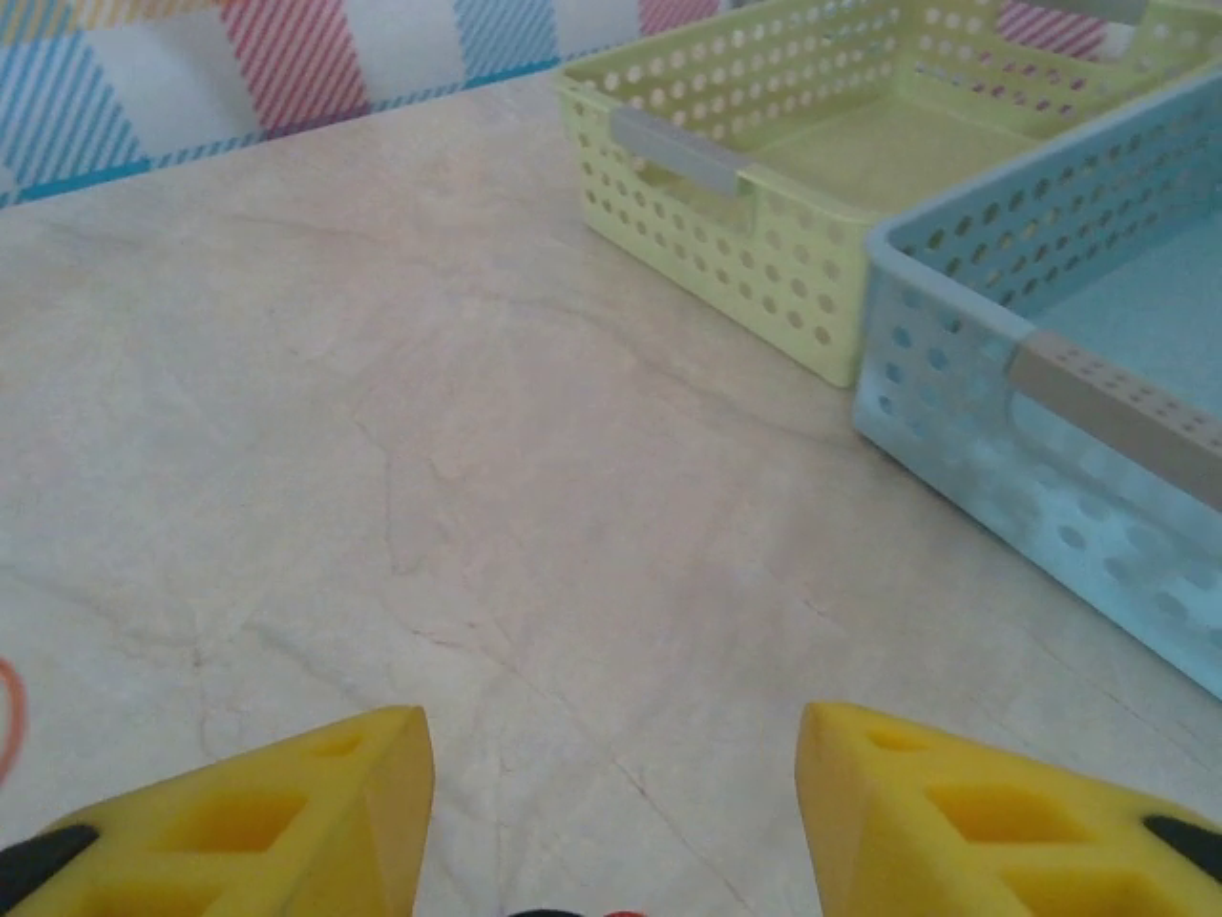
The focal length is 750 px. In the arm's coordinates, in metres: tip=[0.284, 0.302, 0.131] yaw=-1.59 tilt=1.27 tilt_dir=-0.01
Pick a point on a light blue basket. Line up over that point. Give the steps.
Light blue basket: pixel (1041, 377)
Going straight down, the gripper lands: below the image
Error right in the image ≈ 0.111 m
Error up in the image ≈ 0.112 m
Image right, in the arm's axes = (cos(yaw), sin(yaw)) = (cos(-1.59), sin(-1.59)) = (-0.019, -1.000)
Image up, in the arm's axes = (-sin(yaw), cos(yaw)) = (1.000, -0.019)
Move = error right · image right + error up · image up = 0.111 · (-0.019, -1.000) + 0.112 · (1.000, -0.019) = (0.110, -0.113) m
Goal = tip + move = (0.284, 0.302) + (0.110, -0.113) = (0.394, 0.189) m
Distance to move = √(0.110² + (-0.113)²) = 0.158 m
Already lined up (within 0.02 m)? 0.158 ≥ 0.02, so no
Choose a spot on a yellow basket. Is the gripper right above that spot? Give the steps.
Yellow basket: pixel (749, 138)
Going straight down, the gripper lands: below the image
Error right in the image ≈ 0.085 m
Error up in the image ≈ 0.428 m
Image right, in the arm's axes = (cos(yaw), sin(yaw)) = (cos(-1.59), sin(-1.59)) = (-0.019, -1.000)
Image up, in the arm's axes = (-sin(yaw), cos(yaw)) = (1.000, -0.019)
Move = error right · image right + error up · image up = 0.085 · (-0.019, -1.000) + 0.428 · (1.000, -0.019) = (0.426, -0.093) m
Goal = tip + move = (0.284, 0.302) + (0.426, -0.093) = (0.710, 0.209) m
Distance to move = √(0.426² + (-0.093)²) = 0.436 m
Lined up (within 0.02 m)? 0.436 ≥ 0.02, so no
